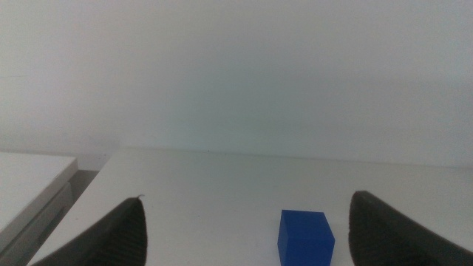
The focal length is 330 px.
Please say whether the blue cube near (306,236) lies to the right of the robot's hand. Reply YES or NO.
YES
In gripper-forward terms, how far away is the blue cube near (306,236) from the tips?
18.9 cm
